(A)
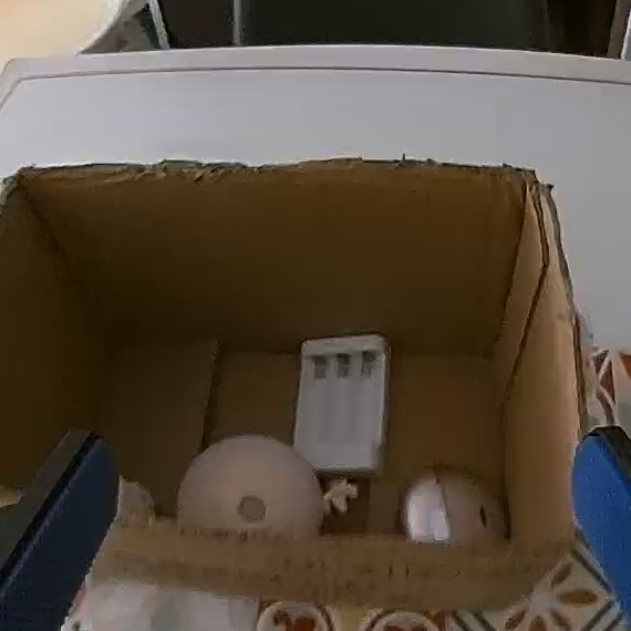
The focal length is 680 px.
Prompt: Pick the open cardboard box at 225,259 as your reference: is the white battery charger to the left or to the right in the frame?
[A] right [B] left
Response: A

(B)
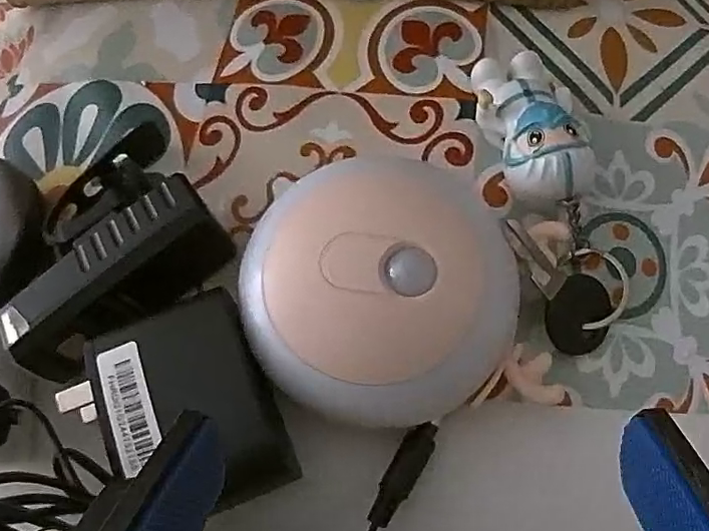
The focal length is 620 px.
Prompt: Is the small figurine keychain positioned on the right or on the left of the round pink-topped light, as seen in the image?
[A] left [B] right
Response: B

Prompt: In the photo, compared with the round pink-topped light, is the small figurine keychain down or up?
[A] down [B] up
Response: B

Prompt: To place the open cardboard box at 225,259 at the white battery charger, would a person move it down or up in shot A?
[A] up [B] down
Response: B

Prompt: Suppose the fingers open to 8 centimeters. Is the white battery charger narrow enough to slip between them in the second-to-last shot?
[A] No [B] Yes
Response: B

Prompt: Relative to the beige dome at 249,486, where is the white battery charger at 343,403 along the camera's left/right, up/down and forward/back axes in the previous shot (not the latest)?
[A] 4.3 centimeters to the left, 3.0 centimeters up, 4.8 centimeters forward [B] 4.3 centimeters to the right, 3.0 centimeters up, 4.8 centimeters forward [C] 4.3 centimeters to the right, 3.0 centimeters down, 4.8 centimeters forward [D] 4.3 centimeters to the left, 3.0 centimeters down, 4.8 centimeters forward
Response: B

